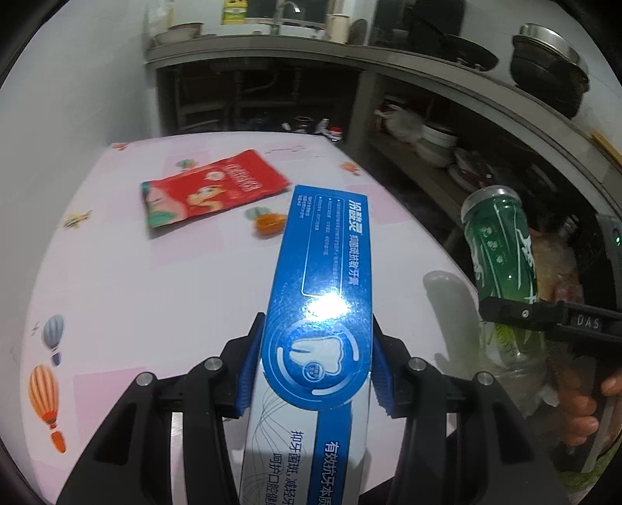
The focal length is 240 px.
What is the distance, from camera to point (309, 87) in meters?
1.135

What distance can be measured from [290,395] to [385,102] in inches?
43.86

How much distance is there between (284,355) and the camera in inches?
3.61

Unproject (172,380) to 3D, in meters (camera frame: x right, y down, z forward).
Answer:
(-0.052, 0.045, 0.071)

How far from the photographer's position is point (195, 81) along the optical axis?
3.268 feet

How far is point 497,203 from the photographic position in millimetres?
171

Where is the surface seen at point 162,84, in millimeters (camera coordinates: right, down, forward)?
(-718, -855, 748)

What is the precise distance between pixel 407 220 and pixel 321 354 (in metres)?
0.288

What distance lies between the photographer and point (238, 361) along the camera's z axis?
8.1 cm

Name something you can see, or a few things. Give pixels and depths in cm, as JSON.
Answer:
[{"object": "toothpaste box", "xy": [327, 272], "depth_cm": 11.3}, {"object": "counter", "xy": [117, 280], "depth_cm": 19.2}]

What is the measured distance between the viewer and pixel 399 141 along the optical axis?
90.2cm

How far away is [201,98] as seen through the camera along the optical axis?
1.098 m

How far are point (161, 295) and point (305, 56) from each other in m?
1.152

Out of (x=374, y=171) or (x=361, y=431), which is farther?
(x=374, y=171)

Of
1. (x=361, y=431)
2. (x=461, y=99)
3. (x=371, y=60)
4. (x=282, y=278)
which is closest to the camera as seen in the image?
(x=361, y=431)

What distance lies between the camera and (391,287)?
9.39 inches

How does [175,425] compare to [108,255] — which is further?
[108,255]

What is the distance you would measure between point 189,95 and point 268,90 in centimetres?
49.9
